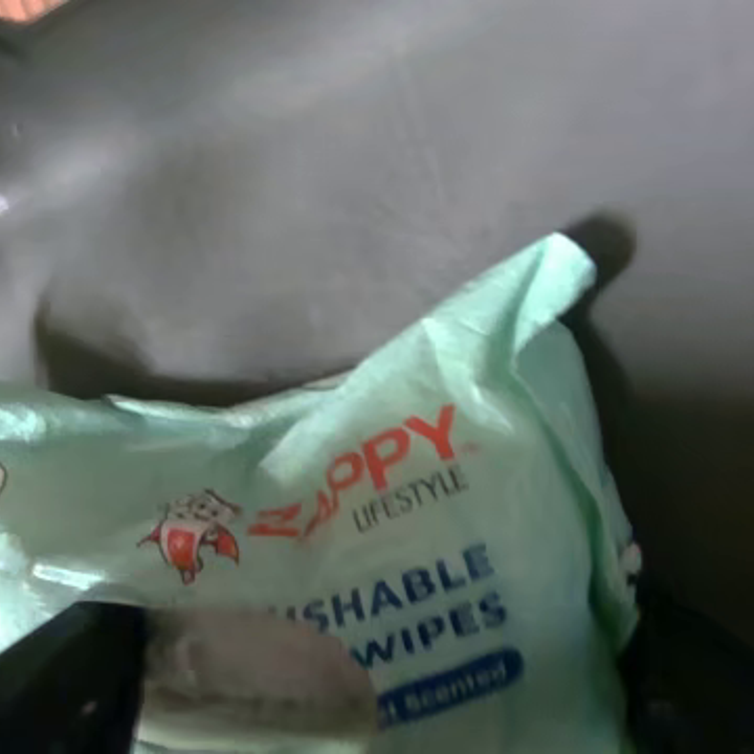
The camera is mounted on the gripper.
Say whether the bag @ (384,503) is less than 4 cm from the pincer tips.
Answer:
yes
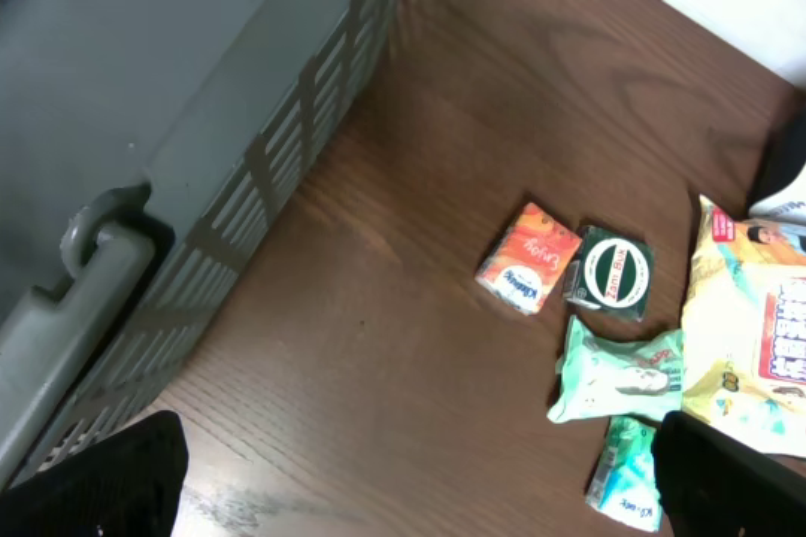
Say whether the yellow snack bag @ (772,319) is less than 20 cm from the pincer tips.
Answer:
no
